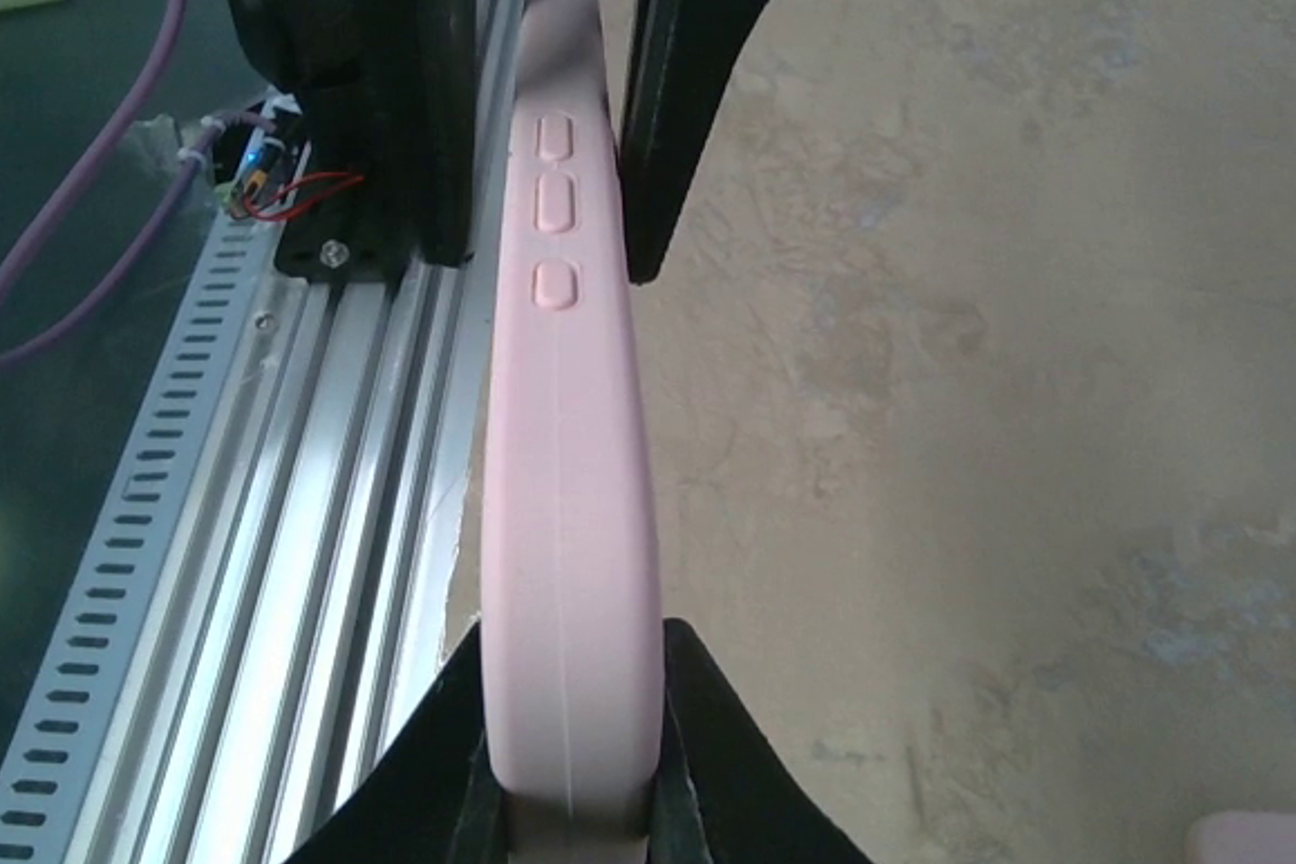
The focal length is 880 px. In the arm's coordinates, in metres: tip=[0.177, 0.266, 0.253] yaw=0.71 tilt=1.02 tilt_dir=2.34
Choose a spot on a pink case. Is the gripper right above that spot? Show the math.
Pink case: pixel (571, 627)
Going straight down, the gripper lands at: (586, 669)
Offset right in the picture ≈ 0.004 m
Offset up in the picture ≈ -0.007 m (as if seen from straight overhead; perspective puts the point's pixel above the landing spot)
Picture right, in the arm's axes = (cos(yaw), sin(yaw)) = (cos(0.71), sin(0.71)) = (0.758, 0.652)
Picture up, in the arm's axes = (-sin(yaw), cos(yaw)) = (-0.652, 0.758)
Move = offset right * picture right + offset up * picture up = 0.004 * (0.758, 0.652) + (-0.007) * (-0.652, 0.758) = (0.008, -0.003) m
Goal = tip + move = (0.177, 0.266) + (0.008, -0.003) = (0.185, 0.263) m
Distance to move = sqrt(0.008^2 + (-0.003)^2) = 0.009 m
Lined up (within 0.02 m)? 0.009 < 0.02, so yes
